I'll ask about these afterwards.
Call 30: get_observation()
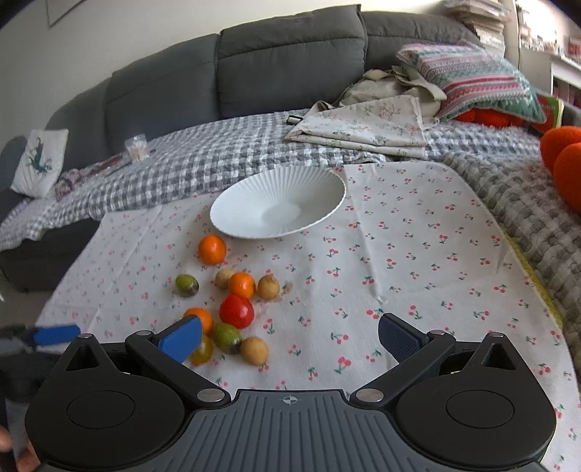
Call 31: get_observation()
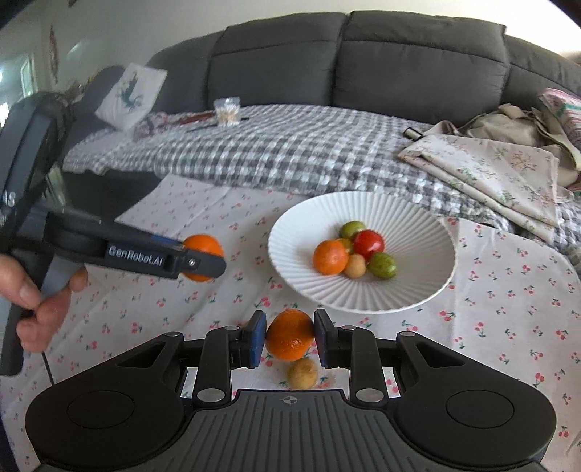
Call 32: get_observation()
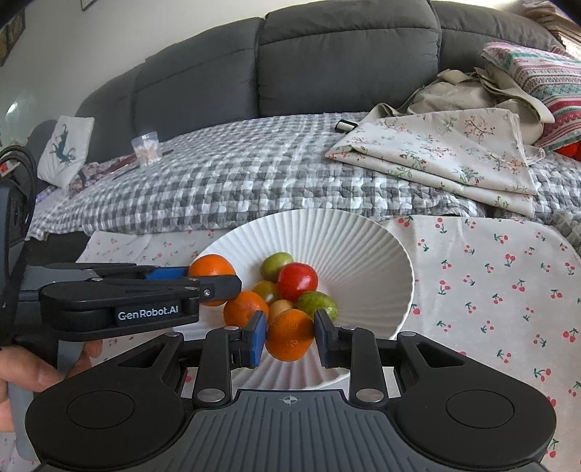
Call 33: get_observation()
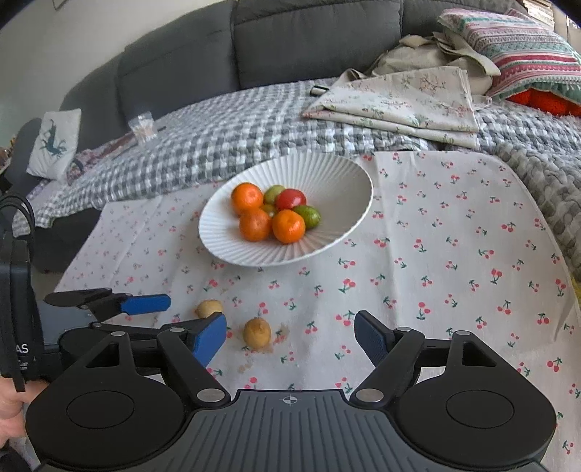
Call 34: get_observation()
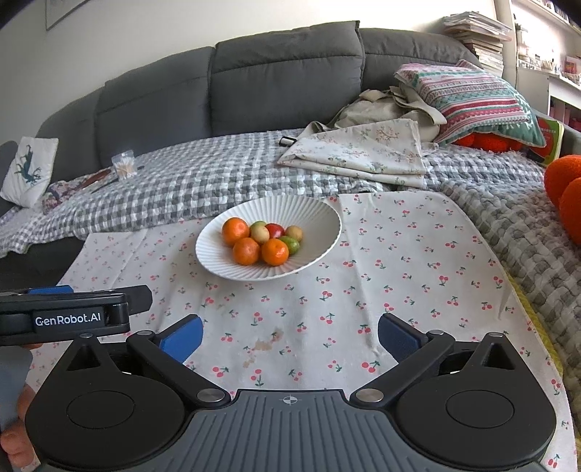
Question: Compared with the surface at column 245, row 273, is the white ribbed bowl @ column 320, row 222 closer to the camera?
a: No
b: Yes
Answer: a

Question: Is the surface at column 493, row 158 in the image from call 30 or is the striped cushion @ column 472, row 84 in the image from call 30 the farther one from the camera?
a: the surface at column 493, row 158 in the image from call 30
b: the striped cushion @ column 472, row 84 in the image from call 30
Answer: b

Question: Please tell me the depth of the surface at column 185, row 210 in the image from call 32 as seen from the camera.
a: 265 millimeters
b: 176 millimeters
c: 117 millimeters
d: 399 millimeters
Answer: d

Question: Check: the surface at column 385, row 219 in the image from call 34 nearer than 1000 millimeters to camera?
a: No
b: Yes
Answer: b

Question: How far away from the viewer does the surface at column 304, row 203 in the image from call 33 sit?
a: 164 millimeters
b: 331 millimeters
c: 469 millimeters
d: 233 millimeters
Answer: b

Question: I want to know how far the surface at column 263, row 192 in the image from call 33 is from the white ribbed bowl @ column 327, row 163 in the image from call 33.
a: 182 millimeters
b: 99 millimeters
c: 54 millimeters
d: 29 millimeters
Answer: b

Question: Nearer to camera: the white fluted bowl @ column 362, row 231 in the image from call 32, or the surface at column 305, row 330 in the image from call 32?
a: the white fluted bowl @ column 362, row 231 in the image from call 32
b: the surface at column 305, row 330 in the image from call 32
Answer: b

